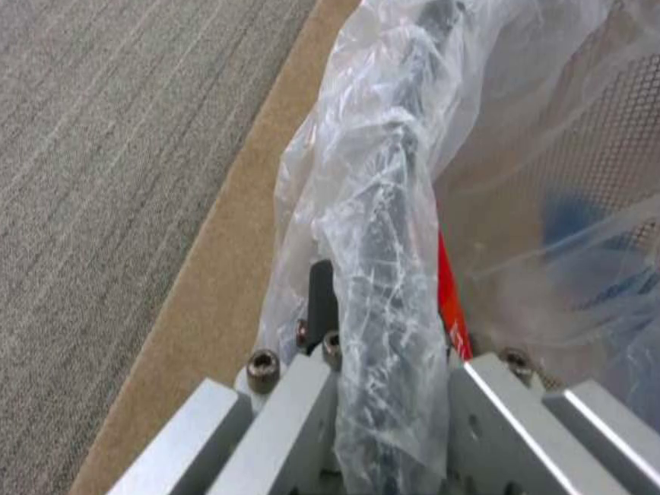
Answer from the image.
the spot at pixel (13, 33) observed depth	64.6 cm.
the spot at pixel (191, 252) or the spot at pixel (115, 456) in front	The spot at pixel (115, 456).
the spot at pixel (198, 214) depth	55.2 cm.
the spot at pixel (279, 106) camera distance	65.0 cm.
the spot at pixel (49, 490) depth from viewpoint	39.4 cm.
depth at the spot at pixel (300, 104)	65.6 cm.
